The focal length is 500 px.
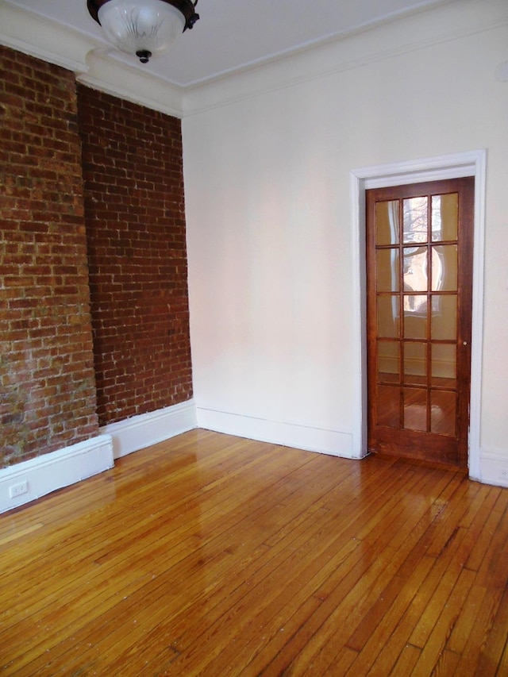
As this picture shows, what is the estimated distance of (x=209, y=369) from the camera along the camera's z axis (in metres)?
5.04

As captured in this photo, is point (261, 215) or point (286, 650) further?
point (261, 215)

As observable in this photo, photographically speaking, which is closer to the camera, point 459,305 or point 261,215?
point 459,305

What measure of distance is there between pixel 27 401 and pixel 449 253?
10.7ft

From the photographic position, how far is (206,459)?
4246 millimetres

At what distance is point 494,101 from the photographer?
10.8ft

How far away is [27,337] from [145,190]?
71.1 inches

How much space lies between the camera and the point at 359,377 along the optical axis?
4.04 m

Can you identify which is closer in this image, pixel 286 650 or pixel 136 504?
pixel 286 650

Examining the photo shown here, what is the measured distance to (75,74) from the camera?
3.74m

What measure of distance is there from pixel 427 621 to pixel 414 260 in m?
2.51

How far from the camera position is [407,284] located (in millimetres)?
3895

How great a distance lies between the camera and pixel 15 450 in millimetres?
3484

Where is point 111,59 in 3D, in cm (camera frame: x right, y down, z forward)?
(-118, -230, 409)

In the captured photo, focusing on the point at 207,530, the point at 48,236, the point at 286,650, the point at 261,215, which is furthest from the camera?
the point at 261,215

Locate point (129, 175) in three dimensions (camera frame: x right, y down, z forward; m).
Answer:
(-1.10, -1.45, 4.39)

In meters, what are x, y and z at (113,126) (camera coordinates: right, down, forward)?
(-1.20, -1.81, 4.22)

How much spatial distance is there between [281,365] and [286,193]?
1521 millimetres

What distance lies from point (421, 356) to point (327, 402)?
88 cm

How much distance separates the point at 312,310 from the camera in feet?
14.0

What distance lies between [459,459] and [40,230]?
355 cm

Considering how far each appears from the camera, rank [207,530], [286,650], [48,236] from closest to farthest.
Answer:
[286,650] < [207,530] < [48,236]

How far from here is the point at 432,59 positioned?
3.48 metres
